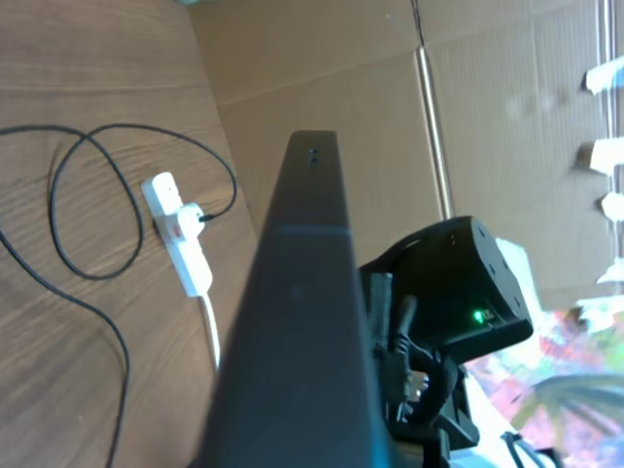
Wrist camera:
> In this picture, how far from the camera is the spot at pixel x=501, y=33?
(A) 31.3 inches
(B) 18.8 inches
(A) 31.3 inches
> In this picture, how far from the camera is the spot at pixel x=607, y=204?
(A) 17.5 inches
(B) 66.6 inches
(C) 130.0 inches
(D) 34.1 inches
(D) 34.1 inches
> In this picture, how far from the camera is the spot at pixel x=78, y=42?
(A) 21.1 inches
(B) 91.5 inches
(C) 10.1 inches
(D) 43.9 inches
(A) 21.1 inches
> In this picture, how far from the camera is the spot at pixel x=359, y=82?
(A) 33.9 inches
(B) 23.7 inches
(A) 33.9 inches
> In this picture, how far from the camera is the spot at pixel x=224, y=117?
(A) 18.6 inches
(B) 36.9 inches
(B) 36.9 inches
